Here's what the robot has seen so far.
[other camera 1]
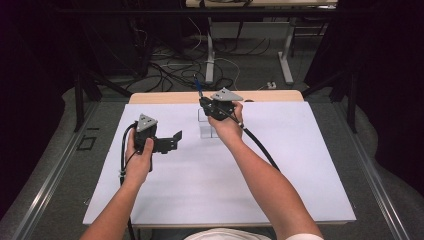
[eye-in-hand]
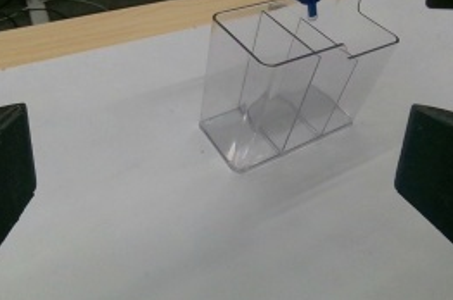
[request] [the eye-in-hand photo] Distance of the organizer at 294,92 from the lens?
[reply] 236 mm.
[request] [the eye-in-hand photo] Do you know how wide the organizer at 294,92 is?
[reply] 146 mm.
